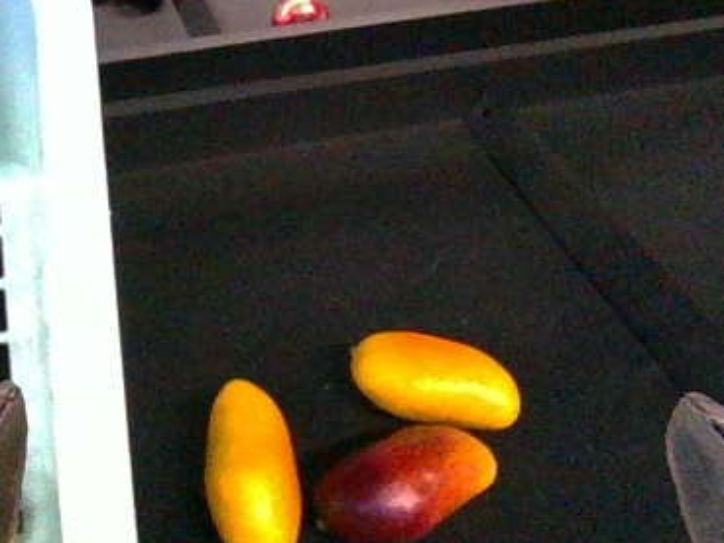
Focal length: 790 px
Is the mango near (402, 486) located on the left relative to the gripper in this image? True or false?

false

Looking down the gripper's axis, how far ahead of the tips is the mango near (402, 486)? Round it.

approx. 27 cm

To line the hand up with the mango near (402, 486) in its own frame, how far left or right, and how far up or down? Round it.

right by 7 cm, then down by 31 cm

